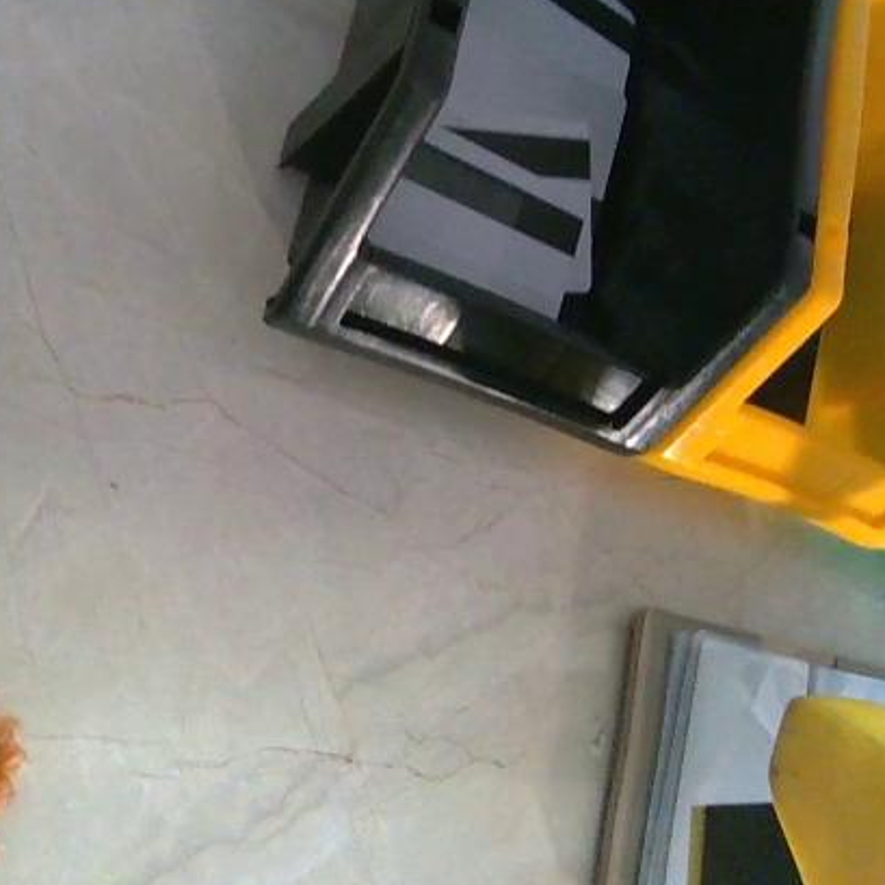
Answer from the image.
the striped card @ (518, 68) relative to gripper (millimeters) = right 55, up 57 and forward 215
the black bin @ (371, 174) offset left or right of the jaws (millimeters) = right 6
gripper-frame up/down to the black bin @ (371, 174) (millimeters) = up 41
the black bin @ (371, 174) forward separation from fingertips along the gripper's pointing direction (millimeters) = 116
